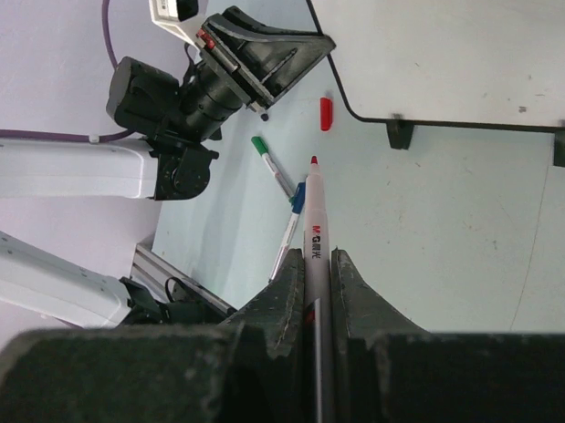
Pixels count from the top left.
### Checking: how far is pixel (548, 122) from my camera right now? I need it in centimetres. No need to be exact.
27 cm from the camera.

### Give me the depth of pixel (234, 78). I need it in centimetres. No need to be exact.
About 40 cm.

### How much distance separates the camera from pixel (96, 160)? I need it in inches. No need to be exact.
Close to 17 in.

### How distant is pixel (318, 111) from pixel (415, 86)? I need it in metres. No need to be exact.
~0.18 m

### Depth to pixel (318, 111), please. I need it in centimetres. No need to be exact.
Close to 50 cm.

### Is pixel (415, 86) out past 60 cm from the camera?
nope

